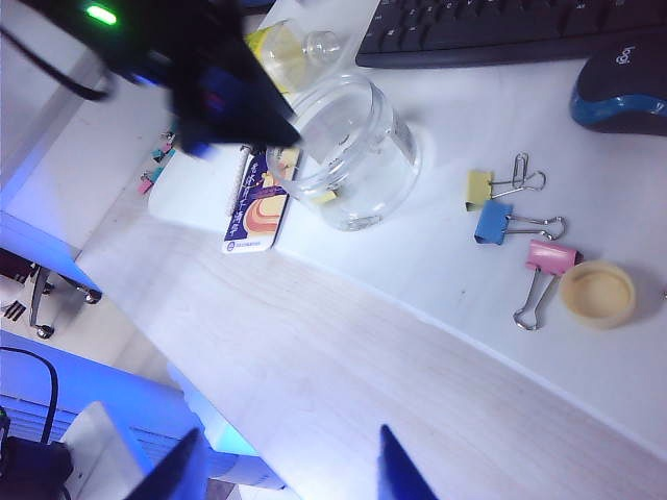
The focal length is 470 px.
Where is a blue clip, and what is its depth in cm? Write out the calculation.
Pixel: (492, 229)
Opposite edges: (479, 220), (557, 239)
Span in the image = √((557 − 479)² + (239 − 220)²) = 80 px
True span ≈ 4.5 cm
Depth = focal length × true span ÷ span in the image = 470 × 4.5 ÷ 80 = 26.4 cm
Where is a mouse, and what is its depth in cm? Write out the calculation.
Pixel: (619, 94)
Opposite edges: (618, 43), (618, 132)
Span in the image = 132 − 43 = 89 px
True span ≈ 4.8 cm
Depth = focal length × true span ÷ span in the image = 470 × 4.8 ÷ 89 = 25.3 cm
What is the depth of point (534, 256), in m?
0.26
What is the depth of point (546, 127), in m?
0.31
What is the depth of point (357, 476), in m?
0.34
